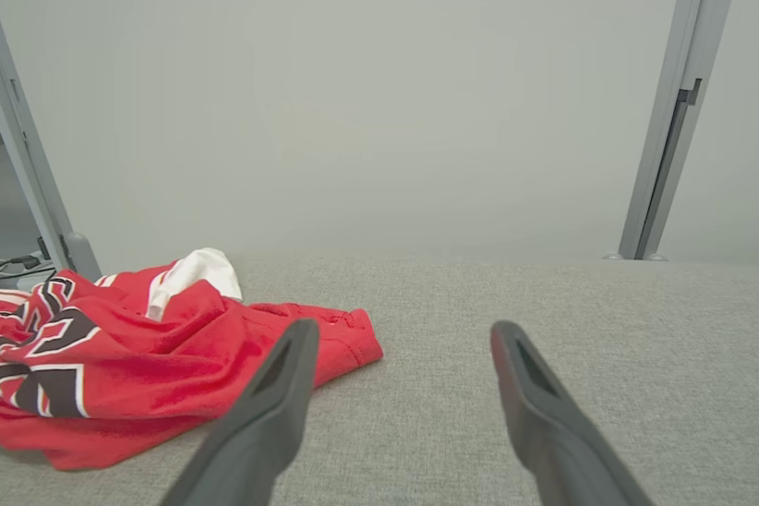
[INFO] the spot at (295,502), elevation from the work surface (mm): 0
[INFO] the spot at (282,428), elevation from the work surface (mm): 127
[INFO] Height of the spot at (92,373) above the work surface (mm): 43
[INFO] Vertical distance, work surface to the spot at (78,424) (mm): 21
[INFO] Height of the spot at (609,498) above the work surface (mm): 129
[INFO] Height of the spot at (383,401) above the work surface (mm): 0
